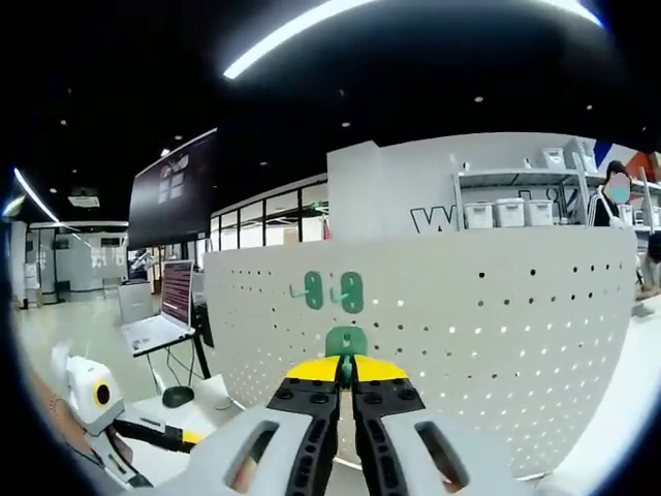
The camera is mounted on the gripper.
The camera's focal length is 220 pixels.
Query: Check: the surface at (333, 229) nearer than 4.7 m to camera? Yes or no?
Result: yes
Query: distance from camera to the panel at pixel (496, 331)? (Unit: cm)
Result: Estimated at 15.6 cm.
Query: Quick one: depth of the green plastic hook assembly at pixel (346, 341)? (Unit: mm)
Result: Looks like 119 mm.
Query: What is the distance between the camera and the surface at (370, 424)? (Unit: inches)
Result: I'd say 2.2 in.
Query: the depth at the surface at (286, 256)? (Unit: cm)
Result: Close to 27.5 cm.
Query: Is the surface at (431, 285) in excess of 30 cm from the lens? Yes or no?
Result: no
